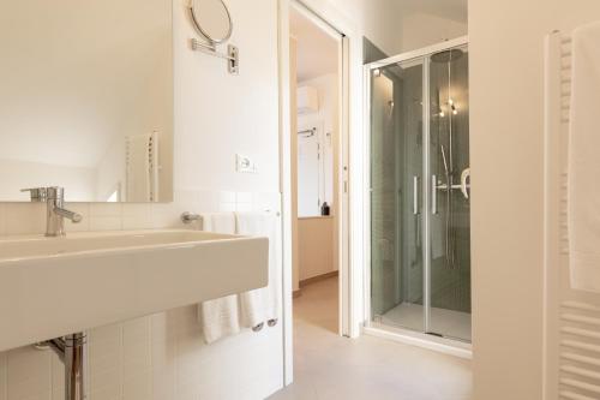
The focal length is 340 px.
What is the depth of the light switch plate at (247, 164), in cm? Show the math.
Opposite edges: (235, 168), (257, 168)
Physical span: about 10.1 cm
Span in pixels = 257 - 235 = 22 px
Depth = focal length * physical span / span in pixels = 340 * 10.1 / 22 = 156.1 cm
